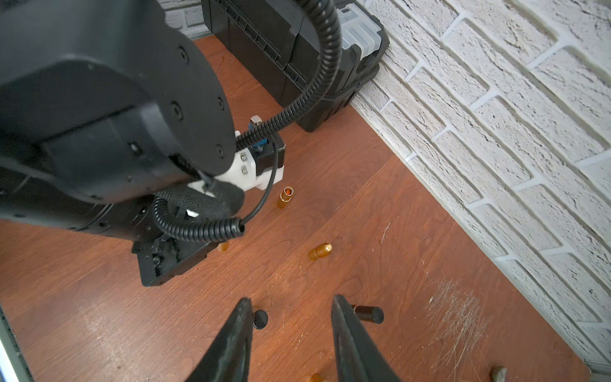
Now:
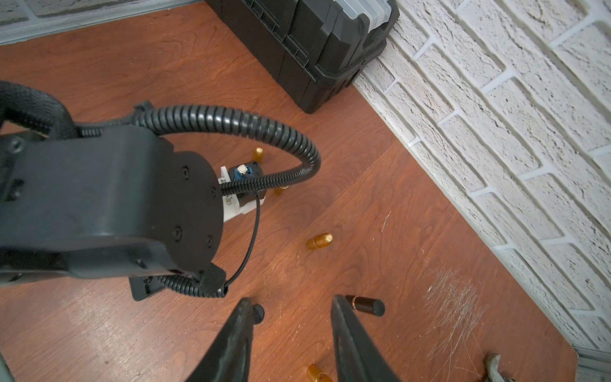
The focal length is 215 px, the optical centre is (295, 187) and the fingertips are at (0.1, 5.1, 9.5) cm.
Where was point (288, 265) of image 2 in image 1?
[290, 275]
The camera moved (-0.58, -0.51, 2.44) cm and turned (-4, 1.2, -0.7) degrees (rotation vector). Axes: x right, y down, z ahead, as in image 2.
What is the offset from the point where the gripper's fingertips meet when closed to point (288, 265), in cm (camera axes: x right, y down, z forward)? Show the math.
Match in image 1: (290, 275)
Lens distortion: small
Corrected for the turn = (290, 275) rotated by (4, -1.2, 0.7) degrees = (285, 258)
Shift in y = 258 - 265 = -7 px, too small to triangulate
Depth: about 35.6 cm
Right of the camera: about -1.1 cm
Down from the camera: about 12.0 cm
Offset = (right, down, depth) - fingertips = (-1.1, 12.0, 35.6) - (0.1, 5.1, 9.5) = (-1.2, 6.9, 26.1) cm
Between the fingers? no
